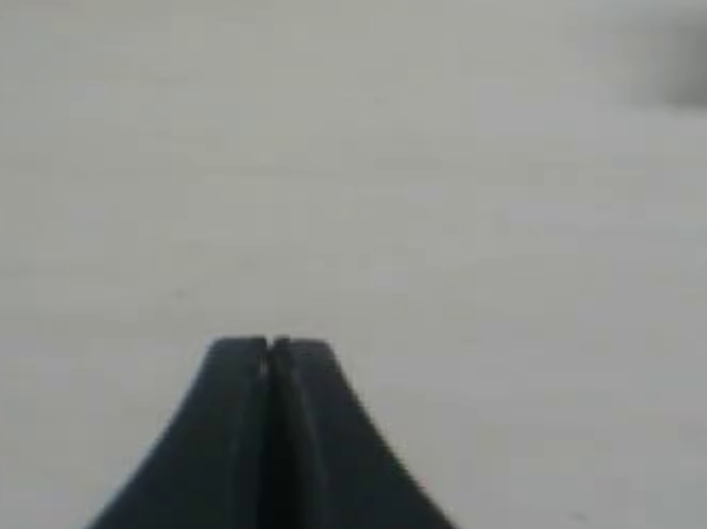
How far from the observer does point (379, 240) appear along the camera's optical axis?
383 millimetres

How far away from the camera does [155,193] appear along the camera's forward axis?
1.292 feet

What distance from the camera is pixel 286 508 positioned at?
93mm

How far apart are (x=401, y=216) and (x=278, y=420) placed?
0.982 feet

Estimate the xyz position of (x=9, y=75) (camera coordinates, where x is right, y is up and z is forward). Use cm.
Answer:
(-15.3, 8.4, 44.8)

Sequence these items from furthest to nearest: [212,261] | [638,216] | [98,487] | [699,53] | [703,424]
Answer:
[699,53], [638,216], [212,261], [703,424], [98,487]

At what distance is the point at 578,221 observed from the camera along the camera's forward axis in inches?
15.78

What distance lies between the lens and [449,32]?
0.504m

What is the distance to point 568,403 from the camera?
333 millimetres

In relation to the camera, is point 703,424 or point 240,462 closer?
point 240,462

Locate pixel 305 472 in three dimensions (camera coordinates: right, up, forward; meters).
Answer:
(-0.004, -0.017, 0.089)

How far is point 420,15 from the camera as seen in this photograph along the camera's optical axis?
1.688ft

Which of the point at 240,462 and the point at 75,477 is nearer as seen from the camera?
the point at 240,462

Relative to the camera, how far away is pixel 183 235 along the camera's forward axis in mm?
376

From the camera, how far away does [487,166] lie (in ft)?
1.387

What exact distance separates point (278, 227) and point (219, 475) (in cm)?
29.9

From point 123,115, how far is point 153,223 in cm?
7.3

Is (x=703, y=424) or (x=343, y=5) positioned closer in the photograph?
(x=703, y=424)

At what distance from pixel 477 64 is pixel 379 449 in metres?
0.406

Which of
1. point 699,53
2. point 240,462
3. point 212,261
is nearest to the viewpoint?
point 240,462

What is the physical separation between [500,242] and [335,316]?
74 mm

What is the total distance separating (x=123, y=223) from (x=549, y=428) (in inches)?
6.46

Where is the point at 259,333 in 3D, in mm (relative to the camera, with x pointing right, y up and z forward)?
(-31, -22, 342)
